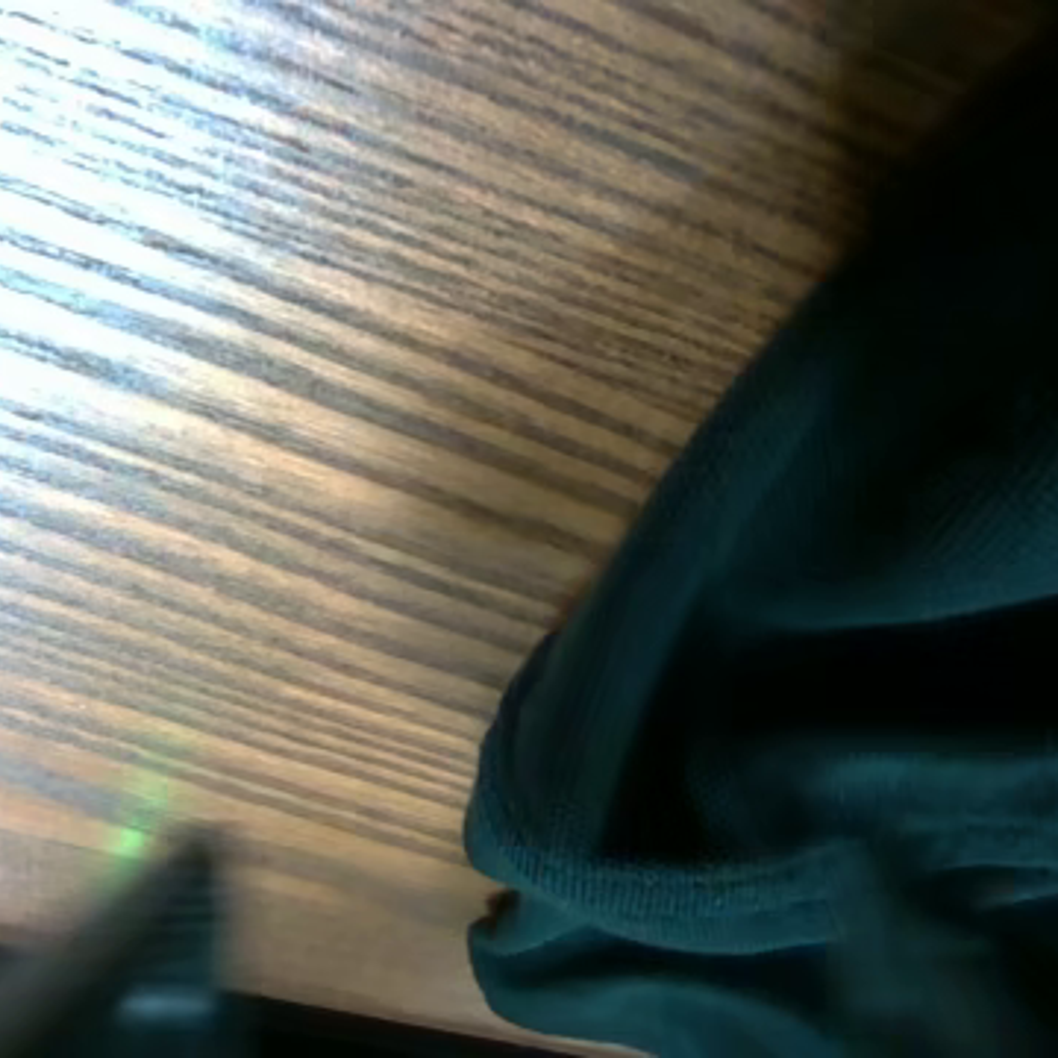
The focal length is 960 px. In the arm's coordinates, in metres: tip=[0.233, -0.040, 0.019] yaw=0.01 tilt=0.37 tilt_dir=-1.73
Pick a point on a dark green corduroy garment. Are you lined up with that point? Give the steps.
Dark green corduroy garment: pixel (985, 768)
Going straight down, the gripper lands at: (546, 734)
Gap right in the picture ≈ 0.048 m
Gap up in the picture ≈ 0.000 m
Picture right, in the arm's axes = (cos(yaw), sin(yaw)) = (cos(0.01), sin(0.01)) = (1.000, 0.010)
Picture up, in the arm's axes = (-sin(yaw), cos(yaw)) = (-0.010, 1.000)
Move = gap right × picture right + gap up × picture up = 0.048 × (1.000, 0.010) + 0.000 × (-0.010, 1.000) = (0.048, 0.000) m
New position = tip + move = (0.233, -0.040) + (0.048, 0.000) = (0.281, -0.040) m
Distance to move = √(0.048² + 0.000²) = 0.048 m
Lined up (within 0.02 m)? 0.048 ≥ 0.02, so no
